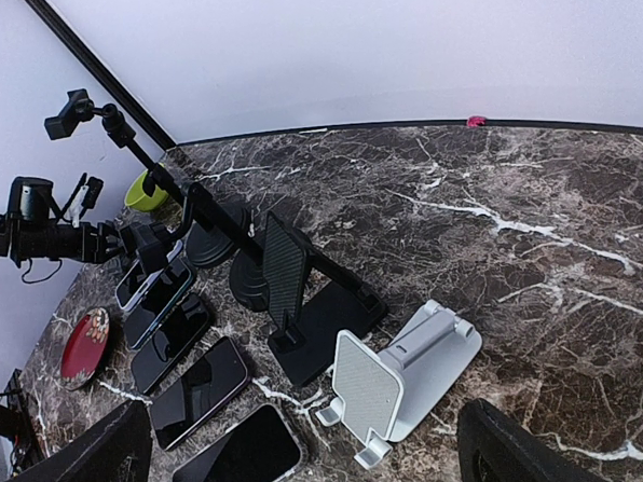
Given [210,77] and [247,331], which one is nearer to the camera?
[247,331]

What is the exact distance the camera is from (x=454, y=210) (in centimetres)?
36.2

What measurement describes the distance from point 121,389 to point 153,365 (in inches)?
3.18

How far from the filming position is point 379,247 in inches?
14.99

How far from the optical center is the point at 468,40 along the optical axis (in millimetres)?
356

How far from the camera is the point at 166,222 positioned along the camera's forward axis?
25.20 inches

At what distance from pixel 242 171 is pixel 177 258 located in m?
0.182

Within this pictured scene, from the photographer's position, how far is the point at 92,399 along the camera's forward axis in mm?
453

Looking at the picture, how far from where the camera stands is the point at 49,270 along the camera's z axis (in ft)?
2.343

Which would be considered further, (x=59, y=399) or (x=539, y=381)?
(x=59, y=399)

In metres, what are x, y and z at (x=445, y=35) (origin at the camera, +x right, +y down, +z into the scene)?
(0.145, -0.236, 0.365)

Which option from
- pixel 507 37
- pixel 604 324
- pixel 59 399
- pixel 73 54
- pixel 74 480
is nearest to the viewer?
pixel 74 480

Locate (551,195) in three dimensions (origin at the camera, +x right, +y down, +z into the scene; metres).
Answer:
(0.226, -0.044, 0.313)

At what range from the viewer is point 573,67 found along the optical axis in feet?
1.015

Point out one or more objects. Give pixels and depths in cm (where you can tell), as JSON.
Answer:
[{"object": "black angled phone stand", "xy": [329, 324]}, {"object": "white folding stand", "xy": [404, 373]}, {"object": "dark flat phone", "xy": [201, 393], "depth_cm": 36.5}]

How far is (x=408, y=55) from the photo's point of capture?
41.4 centimetres

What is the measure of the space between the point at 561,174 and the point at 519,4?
0.180m

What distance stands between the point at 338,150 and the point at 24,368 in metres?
0.841
